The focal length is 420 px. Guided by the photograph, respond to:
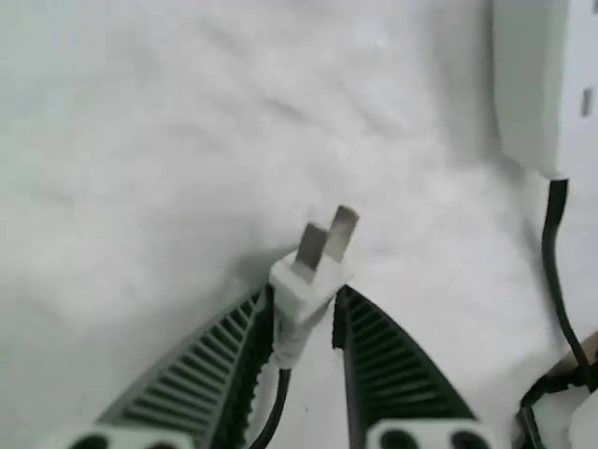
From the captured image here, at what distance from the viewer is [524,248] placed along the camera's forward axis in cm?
13.8

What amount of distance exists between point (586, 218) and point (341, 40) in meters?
0.105

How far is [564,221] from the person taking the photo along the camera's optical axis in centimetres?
13.6

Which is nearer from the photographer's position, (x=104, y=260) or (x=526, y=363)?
(x=104, y=260)

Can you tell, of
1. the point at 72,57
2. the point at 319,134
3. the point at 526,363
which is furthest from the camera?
the point at 526,363

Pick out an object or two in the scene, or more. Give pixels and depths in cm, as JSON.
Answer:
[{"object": "plug", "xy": [304, 282], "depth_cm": 10.5}]

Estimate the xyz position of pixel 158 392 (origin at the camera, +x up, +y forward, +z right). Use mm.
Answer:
(-34, 86, -28)

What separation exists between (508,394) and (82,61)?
0.199m

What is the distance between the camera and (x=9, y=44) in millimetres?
73

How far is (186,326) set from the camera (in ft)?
0.385

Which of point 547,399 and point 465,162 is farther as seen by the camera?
point 547,399

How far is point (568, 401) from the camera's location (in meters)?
0.184

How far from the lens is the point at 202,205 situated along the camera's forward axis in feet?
0.326

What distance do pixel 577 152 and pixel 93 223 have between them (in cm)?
11.0

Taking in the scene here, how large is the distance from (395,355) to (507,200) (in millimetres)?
62

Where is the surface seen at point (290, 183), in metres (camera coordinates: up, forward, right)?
(0.010, 0.103, -0.002)

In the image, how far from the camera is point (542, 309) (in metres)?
0.158

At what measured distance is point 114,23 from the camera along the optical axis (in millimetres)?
76
